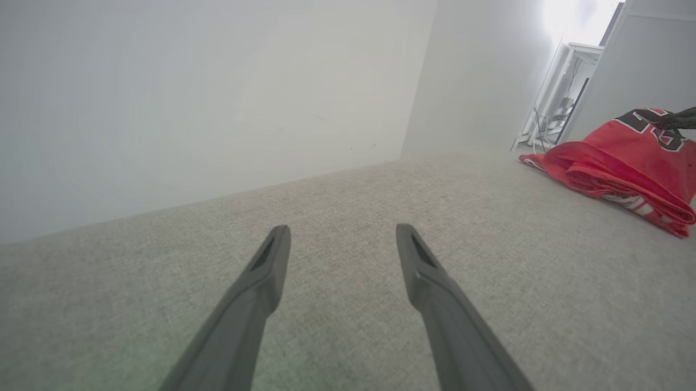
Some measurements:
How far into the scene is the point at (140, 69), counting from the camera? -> It's 0.260 meters away.
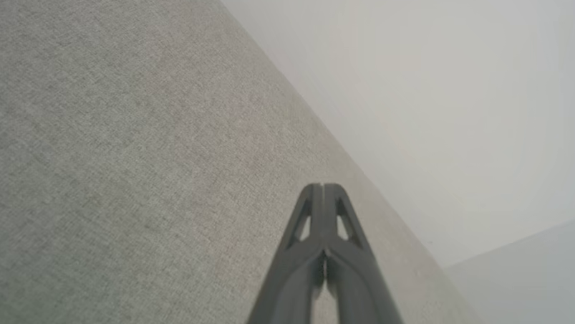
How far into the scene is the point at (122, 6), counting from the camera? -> It's 0.268 meters away.
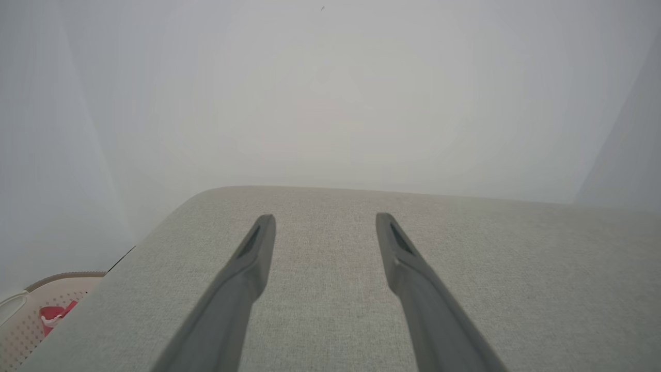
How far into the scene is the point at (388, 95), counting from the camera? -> It's 0.576 meters away.
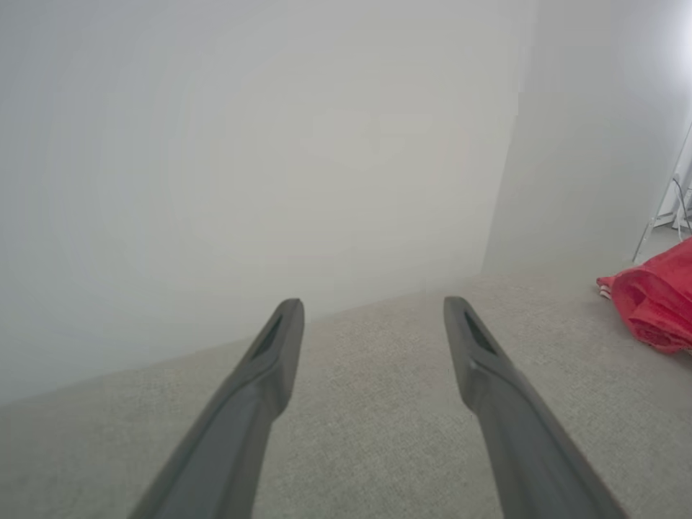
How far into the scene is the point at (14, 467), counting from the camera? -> It's 0.203 meters away.
